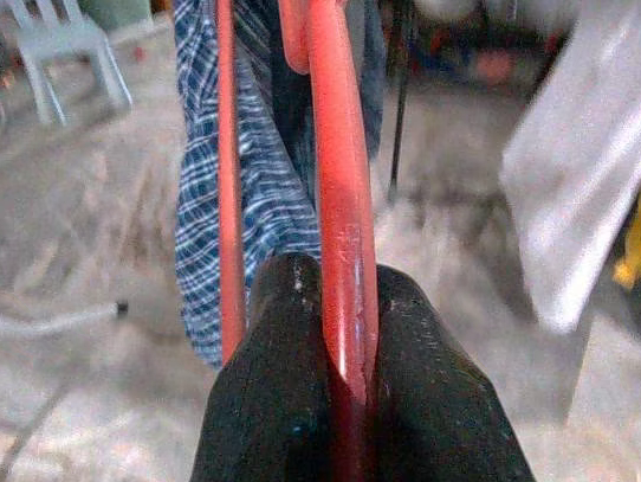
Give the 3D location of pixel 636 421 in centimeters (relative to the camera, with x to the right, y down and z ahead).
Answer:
(60.4, 34.4, 92.6)

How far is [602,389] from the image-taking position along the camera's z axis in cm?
97.5

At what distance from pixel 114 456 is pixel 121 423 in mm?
63

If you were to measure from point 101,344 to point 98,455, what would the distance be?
9.94 inches

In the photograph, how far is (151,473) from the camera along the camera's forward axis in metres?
0.82

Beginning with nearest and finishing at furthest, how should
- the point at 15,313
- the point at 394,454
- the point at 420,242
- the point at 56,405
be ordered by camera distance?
the point at 394,454, the point at 56,405, the point at 15,313, the point at 420,242

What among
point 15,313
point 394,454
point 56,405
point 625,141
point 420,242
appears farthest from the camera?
point 420,242

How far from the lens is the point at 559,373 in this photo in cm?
99.8

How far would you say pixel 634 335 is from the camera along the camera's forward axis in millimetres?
1076

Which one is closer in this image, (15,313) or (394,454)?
(394,454)

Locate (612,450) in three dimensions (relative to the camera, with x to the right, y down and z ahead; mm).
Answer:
(533, 384, 883)

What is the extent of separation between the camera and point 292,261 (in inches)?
3.26

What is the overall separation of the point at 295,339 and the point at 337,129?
0.04 metres

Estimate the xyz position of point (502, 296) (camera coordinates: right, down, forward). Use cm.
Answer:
(43.2, 13.4, 115.8)

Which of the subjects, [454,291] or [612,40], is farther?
[454,291]

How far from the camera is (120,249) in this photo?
1245mm

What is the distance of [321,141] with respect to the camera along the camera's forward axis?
0.09 meters

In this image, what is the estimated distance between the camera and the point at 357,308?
67mm

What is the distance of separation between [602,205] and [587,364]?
0.39 metres

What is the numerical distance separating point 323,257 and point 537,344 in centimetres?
111.1

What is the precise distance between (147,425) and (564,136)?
0.92m

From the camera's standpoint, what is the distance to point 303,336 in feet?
0.21
